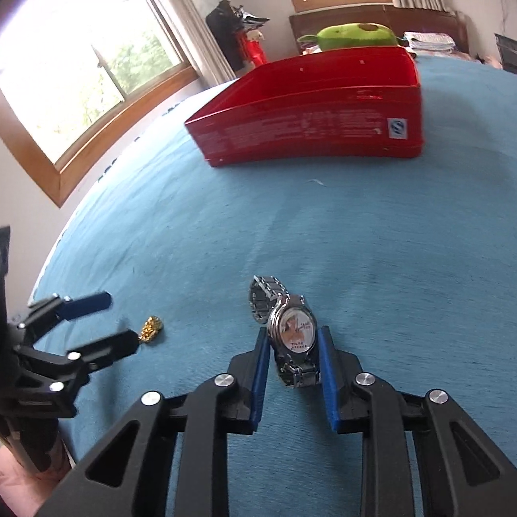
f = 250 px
(1) Suppose the red tray at pixel (347, 101) gets nudged to the left in the picture; would it end up more centred?
Solution: yes
(2) Drag the red tray at pixel (347, 101) horizontally toward the nearest side edge of the frame. Which of its sides is at the front, right or left?
Solution: right
